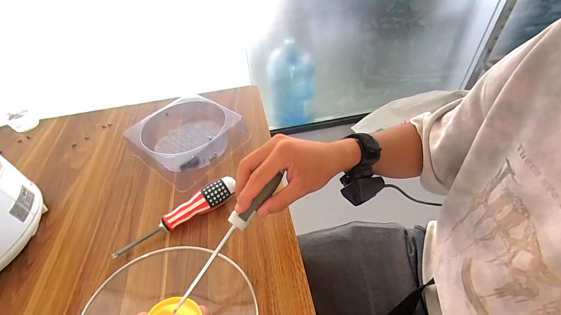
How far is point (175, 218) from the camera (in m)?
0.366
